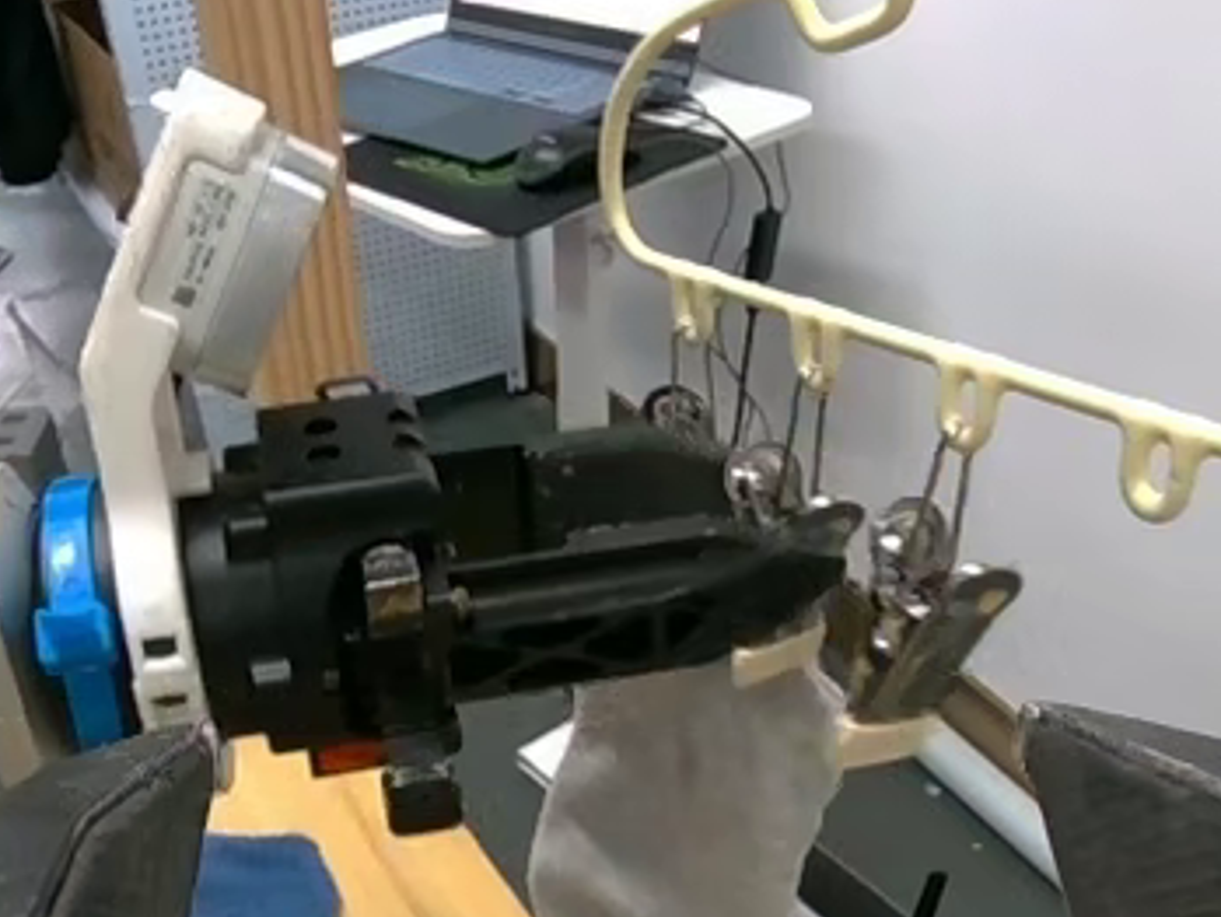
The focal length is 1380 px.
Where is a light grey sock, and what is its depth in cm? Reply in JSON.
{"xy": [690, 792], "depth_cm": 28.7}
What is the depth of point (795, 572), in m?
0.235
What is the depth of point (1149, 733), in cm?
9.6
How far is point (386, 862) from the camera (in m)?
0.486
